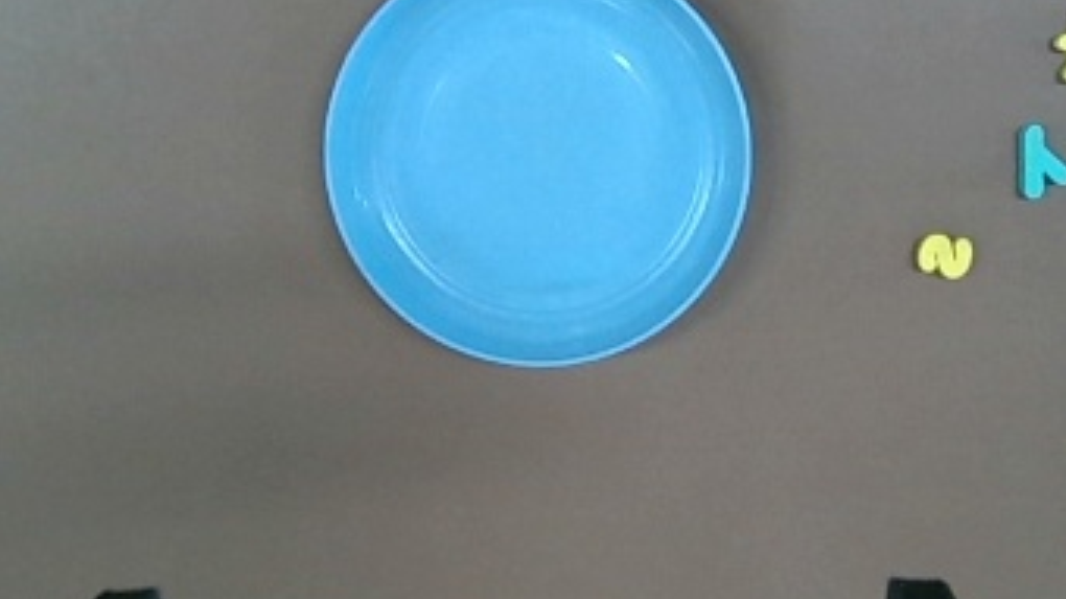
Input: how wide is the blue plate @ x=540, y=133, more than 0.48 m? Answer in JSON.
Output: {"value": false}
